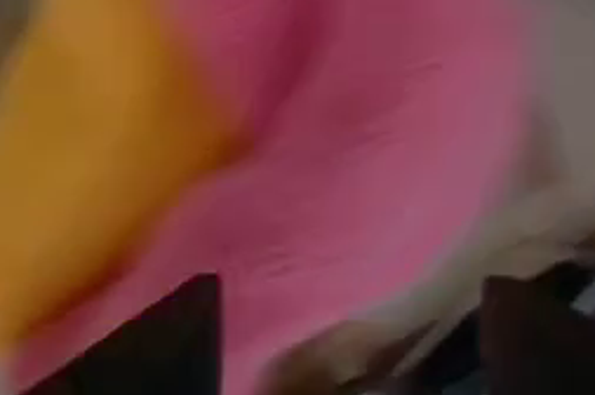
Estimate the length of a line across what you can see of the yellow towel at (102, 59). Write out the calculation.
True span ~ 4.9 cm
Endpoints: (28, 25), (227, 117)
Apparent span = sqrt((227 - 28)**2 + (117 - 25)**2) = 219 px
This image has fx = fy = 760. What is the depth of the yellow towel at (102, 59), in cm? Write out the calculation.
Depth = focal length * true span / apparent span = 760 * 4.9 / 219 = 17.0 cm
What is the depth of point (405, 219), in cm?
19.3
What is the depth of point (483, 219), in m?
0.283
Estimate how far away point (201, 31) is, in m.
0.171
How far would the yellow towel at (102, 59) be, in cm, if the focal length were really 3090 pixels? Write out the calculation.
Depth = focal length * true span / apparent span = 3090 * 4.9 / 219 = 69.1 cm
